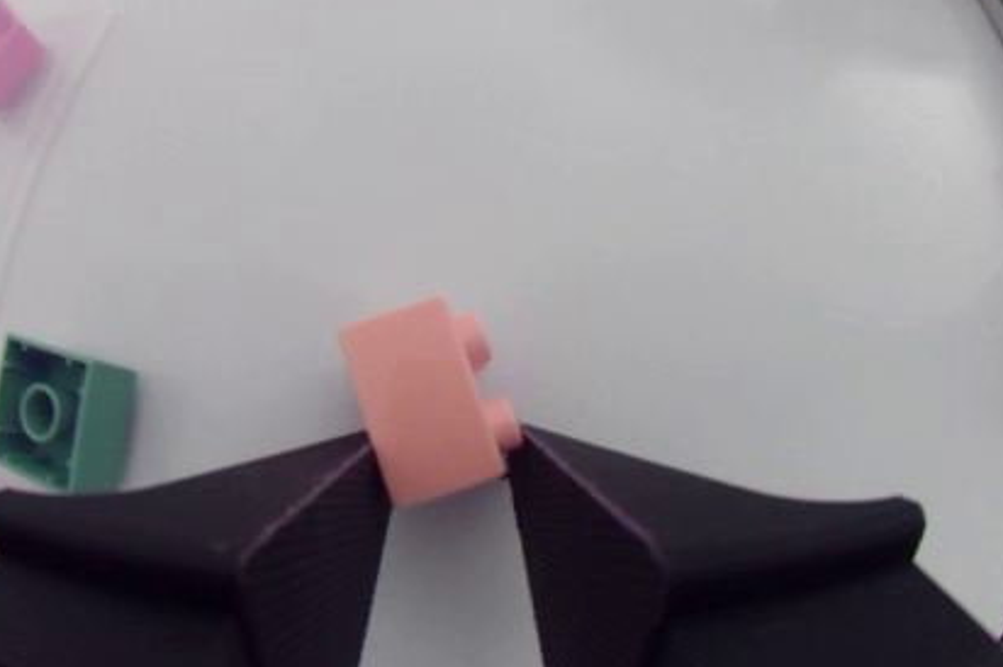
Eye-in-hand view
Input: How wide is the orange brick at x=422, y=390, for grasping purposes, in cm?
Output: 2.0 cm
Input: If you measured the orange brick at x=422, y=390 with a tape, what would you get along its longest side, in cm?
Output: 3.2 cm
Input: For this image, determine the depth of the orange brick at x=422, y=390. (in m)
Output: 0.088 m
